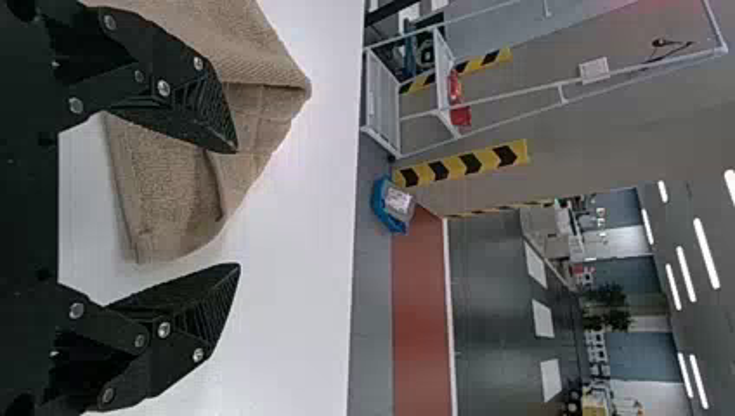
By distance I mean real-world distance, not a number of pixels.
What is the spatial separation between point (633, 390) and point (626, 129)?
45.914 ft

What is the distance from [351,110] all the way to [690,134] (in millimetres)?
1995

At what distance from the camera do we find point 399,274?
7.484ft

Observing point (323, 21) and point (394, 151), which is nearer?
point (323, 21)

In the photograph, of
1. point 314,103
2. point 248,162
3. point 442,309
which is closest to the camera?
point 248,162

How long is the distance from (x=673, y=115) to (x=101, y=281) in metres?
2.077

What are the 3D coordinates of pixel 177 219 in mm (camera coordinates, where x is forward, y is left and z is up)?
(234, 122, -8)

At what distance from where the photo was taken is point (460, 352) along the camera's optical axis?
294.9 cm

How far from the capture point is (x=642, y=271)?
39.932 feet

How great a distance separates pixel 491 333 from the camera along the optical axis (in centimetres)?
374.8

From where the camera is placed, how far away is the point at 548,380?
231.80 inches

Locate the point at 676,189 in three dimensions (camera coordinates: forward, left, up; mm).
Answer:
(7522, -6129, 335)

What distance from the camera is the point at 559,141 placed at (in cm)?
186.6

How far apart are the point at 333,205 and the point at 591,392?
29.348ft

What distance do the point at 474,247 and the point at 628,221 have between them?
10.938 metres

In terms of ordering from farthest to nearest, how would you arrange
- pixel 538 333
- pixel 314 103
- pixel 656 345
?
1. pixel 656 345
2. pixel 538 333
3. pixel 314 103

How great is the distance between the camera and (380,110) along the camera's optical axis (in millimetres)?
2195

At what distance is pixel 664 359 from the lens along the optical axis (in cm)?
1180.9

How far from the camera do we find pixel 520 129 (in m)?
1.960

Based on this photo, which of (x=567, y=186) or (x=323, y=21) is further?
(x=567, y=186)

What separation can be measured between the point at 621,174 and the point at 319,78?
7.444 feet

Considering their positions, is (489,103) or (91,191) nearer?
(91,191)

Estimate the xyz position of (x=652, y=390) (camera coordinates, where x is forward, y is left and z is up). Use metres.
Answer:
(11.764, -8.814, -5.822)
